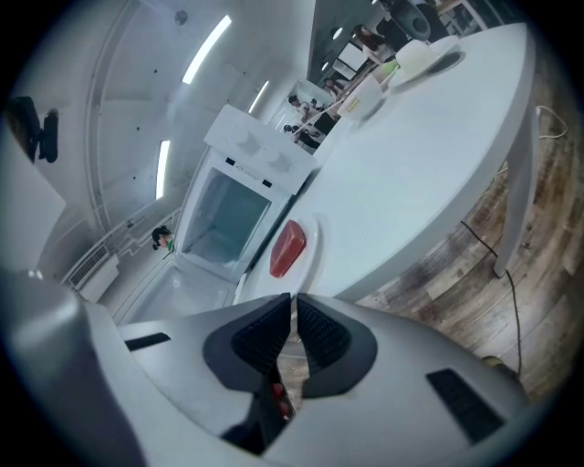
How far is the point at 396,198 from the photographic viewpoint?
0.076 m

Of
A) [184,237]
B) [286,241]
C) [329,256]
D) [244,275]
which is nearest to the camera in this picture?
[329,256]

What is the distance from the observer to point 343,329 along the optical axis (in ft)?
0.193

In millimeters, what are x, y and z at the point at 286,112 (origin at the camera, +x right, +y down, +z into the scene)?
(-269, -4386, 4316)

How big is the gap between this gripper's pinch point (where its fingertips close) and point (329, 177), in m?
0.188

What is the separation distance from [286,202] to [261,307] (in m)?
0.282

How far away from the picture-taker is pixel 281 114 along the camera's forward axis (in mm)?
4342

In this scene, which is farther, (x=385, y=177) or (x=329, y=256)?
(x=329, y=256)

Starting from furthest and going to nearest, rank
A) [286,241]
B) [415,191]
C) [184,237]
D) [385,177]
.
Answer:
[184,237] > [286,241] > [385,177] > [415,191]

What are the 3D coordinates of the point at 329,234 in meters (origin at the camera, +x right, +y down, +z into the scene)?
(0.036, 0.007, 0.136)

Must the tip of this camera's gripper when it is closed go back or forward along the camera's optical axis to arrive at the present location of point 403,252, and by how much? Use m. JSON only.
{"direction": "back", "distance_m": 0.046}

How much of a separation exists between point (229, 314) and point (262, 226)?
0.292 meters

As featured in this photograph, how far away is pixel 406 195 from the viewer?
0.069 meters

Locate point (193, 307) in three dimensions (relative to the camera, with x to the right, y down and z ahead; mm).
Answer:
(-251, 201, 270)

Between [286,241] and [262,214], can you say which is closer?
[286,241]

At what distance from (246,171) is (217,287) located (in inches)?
12.89

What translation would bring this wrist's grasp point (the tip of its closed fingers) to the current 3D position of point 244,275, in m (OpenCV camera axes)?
(-0.168, 0.116, 0.345)

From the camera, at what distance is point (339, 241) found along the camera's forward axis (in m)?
0.122

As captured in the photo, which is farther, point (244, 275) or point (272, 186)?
point (244, 275)

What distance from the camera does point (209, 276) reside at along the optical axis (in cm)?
35.8

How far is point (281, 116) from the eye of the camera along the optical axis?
4367 mm

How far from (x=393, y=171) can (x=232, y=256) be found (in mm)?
554

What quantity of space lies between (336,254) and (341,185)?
0.088m

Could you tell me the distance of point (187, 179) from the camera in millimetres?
3745

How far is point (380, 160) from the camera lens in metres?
0.118

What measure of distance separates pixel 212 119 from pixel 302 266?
518.7cm

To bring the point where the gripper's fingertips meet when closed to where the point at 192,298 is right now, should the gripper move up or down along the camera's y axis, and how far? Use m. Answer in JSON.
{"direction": "down", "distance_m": 0.131}
